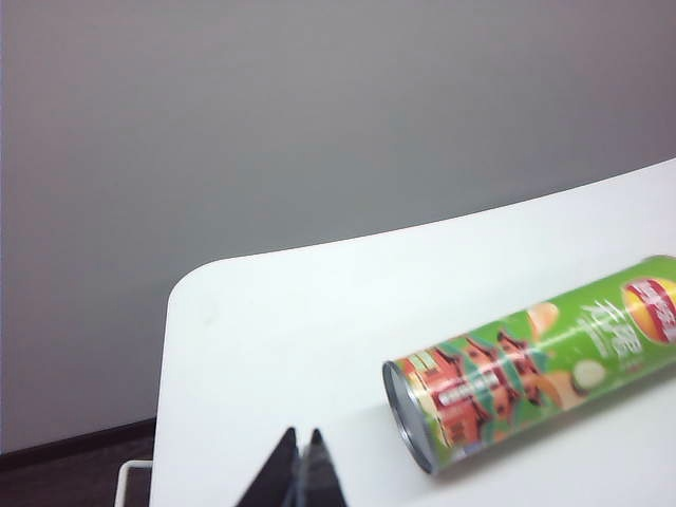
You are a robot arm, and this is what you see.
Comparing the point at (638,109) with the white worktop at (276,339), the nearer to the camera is the white worktop at (276,339).
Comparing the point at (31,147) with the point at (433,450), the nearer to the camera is the point at (433,450).
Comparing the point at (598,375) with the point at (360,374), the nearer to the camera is the point at (598,375).
